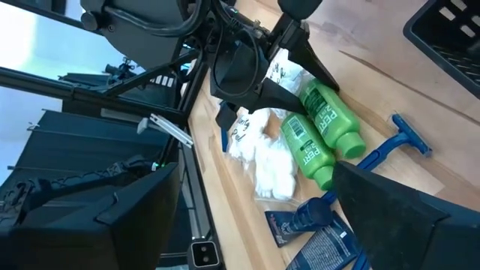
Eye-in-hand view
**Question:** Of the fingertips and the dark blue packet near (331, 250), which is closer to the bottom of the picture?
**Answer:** the dark blue packet near (331, 250)

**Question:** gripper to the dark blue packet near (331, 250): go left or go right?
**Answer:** right

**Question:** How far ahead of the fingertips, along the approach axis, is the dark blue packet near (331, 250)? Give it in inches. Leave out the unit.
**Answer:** 3.2

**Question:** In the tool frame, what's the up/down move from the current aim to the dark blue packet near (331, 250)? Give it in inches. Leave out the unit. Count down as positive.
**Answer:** 5.1

